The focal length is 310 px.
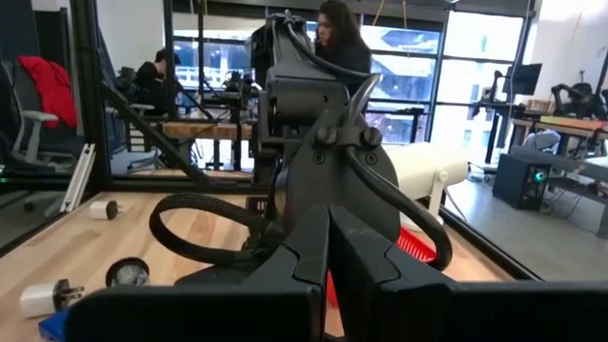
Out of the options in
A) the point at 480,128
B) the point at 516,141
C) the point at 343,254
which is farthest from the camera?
the point at 480,128

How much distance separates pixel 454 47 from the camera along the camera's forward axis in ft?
13.76

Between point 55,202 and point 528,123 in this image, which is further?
point 528,123

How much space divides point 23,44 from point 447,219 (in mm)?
3547

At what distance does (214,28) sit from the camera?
371.6 centimetres

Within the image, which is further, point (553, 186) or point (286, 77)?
point (553, 186)

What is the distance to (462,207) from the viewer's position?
294.9 cm

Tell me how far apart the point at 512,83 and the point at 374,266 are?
4266 millimetres

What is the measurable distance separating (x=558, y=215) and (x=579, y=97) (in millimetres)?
1145

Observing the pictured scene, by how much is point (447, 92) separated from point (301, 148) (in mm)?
4745

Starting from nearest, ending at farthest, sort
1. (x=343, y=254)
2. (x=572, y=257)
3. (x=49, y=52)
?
(x=343, y=254), (x=572, y=257), (x=49, y=52)

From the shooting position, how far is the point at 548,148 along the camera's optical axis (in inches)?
126.14

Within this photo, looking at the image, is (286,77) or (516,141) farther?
(516,141)

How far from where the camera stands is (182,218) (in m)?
0.59

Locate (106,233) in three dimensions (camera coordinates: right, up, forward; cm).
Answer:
(-32.6, -10.2, 51.6)

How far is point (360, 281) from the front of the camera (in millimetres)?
70

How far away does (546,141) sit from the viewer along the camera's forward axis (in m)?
3.22

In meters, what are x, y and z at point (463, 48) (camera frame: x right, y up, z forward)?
(2.142, 1.641, 4.202)

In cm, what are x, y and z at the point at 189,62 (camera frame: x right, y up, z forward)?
(-125.5, 118.7, 342.5)

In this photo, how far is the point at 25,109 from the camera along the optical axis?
7.278ft

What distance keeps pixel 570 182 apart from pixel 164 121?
3.40m

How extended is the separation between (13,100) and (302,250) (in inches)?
118.71

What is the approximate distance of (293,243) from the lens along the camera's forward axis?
7.6 cm
